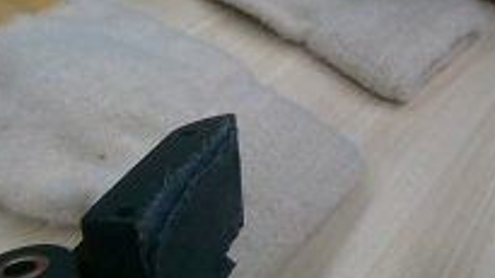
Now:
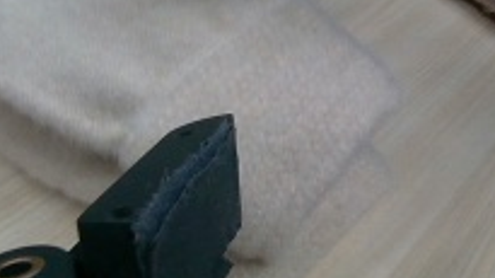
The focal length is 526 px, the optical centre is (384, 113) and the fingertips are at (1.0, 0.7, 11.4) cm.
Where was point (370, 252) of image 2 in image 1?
[345, 250]
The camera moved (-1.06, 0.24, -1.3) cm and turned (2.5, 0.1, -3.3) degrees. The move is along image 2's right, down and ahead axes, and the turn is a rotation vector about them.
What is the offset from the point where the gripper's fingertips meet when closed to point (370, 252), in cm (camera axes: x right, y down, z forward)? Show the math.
Match in image 1: (345, 250)
Lens distortion: small
Corrected for the turn = (345, 250) rotated by (-2.5, -0.1, 3.3) degrees = (335, 272)
Disparity in x = 335 - 370 = -35 px
Pixels from centre = 335 - 384 = -49 px
Depth = (focal length * move right - pixels from centre * move ahead) / disparity = (526 * (-1.06) - (-49) * (-1.3)) / (-35) = (-557.56 - 63.7) / (-35) = -621.26 / (-35) = 17.8 cm
Right of the camera = (x - centre x) * depth / focal length = (370 - 384) * 17.8 / 526 = -0.5 cm
Down from the camera = (y - centre y) * depth / focal length = (252 - 113) * 17.8 / 526 = 4.7 cm
Offset = (right, down, depth) - fingertips = (-0.5, 4.7, 17.8) - (1.0, 0.7, 11.4) = (-1.5, 4.0, 6.4) cm
Between the fingers? no
